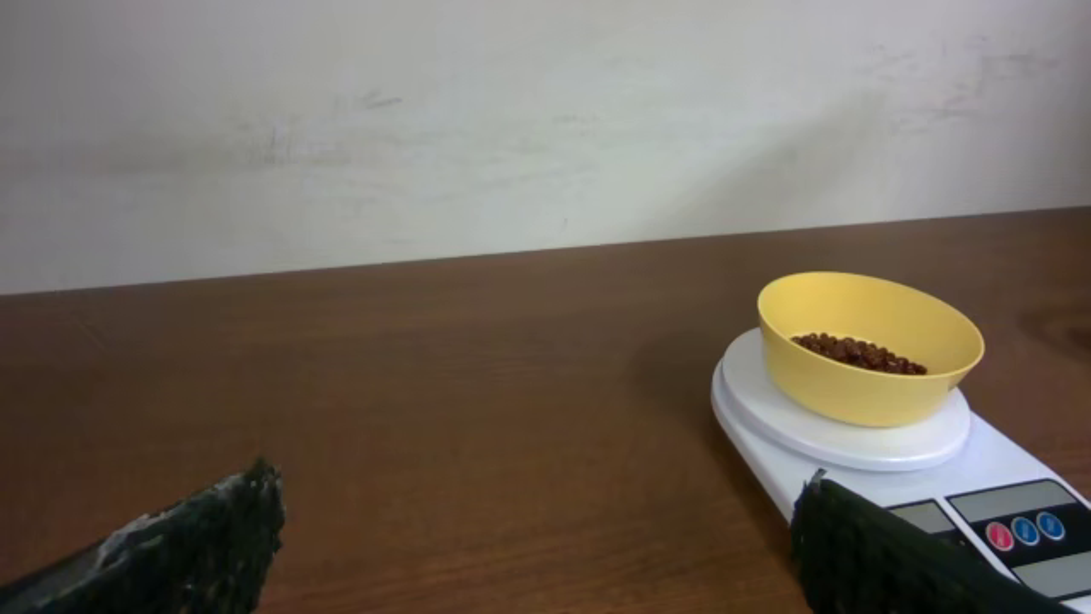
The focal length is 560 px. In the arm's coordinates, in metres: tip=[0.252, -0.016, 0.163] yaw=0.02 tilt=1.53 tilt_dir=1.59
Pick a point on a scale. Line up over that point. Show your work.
Scale: at (941, 469)
Where the gripper would land: below the picture
Error right in the picture ≈ 0.213 m
Error up in the picture ≈ 0.156 m
Picture right, in the arm's axes = (cos(yaw), sin(yaw)) = (cos(0.02), sin(0.02)) = (1.000, 0.020)
Picture up, in the arm's axes = (-sin(yaw), cos(yaw)) = (-0.020, 1.000)
Move = error right × picture right + error up × picture up = 0.213 × (1.000, 0.020) + 0.156 × (-0.020, 1.000) = (0.210, 0.160) m
New position = tip + move = (0.252, -0.016) + (0.210, 0.160) = (0.462, 0.144) m
Distance to move = √(0.210² + 0.160²) = 0.264 m
Lined up before the move (within 0.02 m)? 0.264 ≥ 0.02, so no
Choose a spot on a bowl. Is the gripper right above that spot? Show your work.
Bowl: at (873, 309)
Where the gripper would land: below the picture
Error right in the picture ≈ 0.217 m
Error up in the picture ≈ 0.260 m
Picture right, in the arm's axes = (cos(yaw), sin(yaw)) = (cos(0.02), sin(0.02)) = (1.000, 0.020)
Picture up, in the arm's axes = (-sin(yaw), cos(yaw)) = (-0.020, 1.000)
Move = error right × picture right + error up × picture up = 0.217 × (1.000, 0.020) + 0.260 × (-0.020, 1.000) = (0.212, 0.264) m
New position = tip + move = (0.252, -0.016) + (0.212, 0.264) = (0.464, 0.248) m
Distance to move = √(0.212² + 0.264²) = 0.339 m
Lined up (within 0.02 m)? 0.339 ≥ 0.02, so no
